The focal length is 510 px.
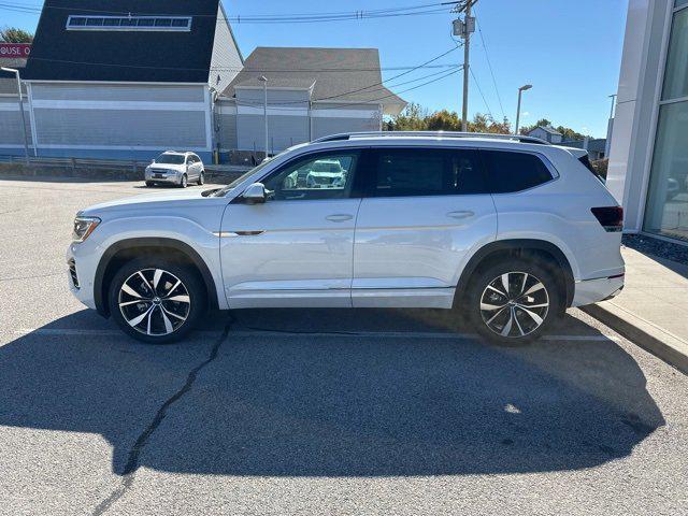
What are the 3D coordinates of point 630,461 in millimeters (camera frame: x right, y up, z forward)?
(1742, -1238, 3074)

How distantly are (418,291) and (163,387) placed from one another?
229 centimetres

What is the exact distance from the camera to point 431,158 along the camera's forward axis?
465cm

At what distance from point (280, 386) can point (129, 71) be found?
35.9 meters

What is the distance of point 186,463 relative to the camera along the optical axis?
297cm

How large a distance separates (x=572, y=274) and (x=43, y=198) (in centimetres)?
1722

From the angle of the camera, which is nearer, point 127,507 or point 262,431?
point 127,507

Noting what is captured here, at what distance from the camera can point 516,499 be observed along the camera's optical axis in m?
2.71

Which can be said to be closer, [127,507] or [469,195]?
[127,507]

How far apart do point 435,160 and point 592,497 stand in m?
2.95

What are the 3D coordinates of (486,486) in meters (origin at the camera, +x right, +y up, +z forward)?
(0.79, -1.27, 2.82)

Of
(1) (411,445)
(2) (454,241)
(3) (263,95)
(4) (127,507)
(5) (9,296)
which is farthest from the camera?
(3) (263,95)

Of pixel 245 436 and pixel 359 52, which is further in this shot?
pixel 359 52

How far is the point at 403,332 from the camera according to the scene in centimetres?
513

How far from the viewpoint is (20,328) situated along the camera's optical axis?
5070mm

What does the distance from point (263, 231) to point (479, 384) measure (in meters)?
2.22

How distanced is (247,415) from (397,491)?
1225mm

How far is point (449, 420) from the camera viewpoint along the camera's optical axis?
348cm

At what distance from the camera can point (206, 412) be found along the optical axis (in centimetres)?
354

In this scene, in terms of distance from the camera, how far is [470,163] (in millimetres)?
4664

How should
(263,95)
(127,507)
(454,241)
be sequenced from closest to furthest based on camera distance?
(127,507), (454,241), (263,95)

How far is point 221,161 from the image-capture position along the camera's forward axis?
35875 mm

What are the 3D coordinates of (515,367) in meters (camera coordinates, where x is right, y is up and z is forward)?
(1.47, -0.94, 4.35)
